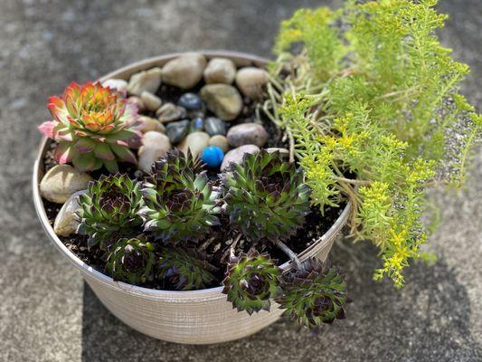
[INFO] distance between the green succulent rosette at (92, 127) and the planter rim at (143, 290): 17 centimetres.
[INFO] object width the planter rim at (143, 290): 28 centimetres.
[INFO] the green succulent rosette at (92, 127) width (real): 10 centimetres.
